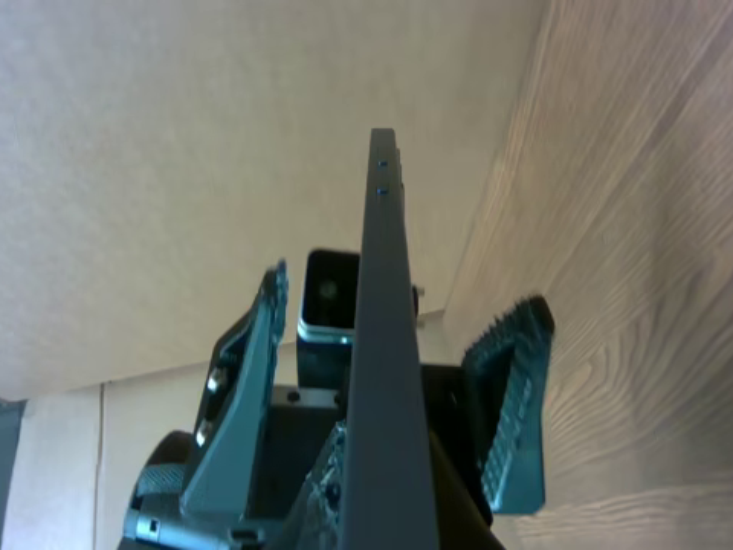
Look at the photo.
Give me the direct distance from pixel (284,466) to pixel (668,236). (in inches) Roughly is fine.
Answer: 12
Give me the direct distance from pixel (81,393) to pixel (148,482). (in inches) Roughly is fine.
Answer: 30
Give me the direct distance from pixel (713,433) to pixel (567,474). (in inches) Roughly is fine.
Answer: 11
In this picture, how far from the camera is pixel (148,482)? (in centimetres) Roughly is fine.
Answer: 24
